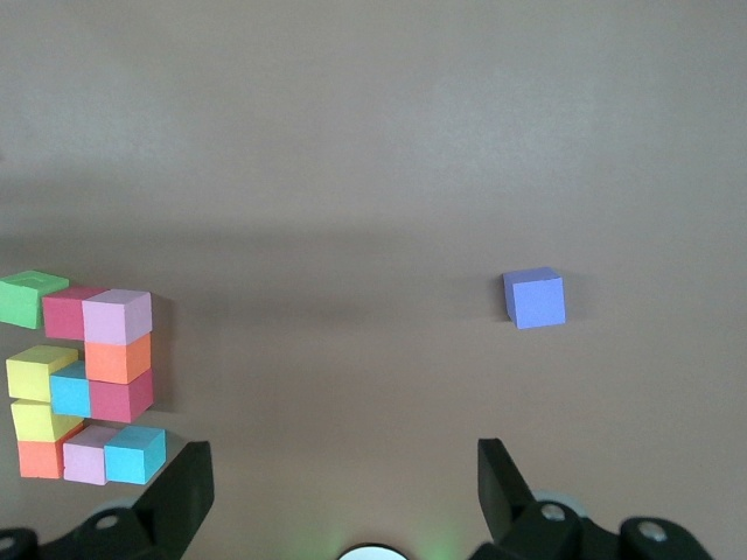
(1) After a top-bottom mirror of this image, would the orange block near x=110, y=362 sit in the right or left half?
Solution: left
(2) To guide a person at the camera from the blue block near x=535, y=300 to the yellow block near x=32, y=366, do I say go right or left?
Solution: left
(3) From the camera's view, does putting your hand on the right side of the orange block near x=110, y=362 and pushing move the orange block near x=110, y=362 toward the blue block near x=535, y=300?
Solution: no
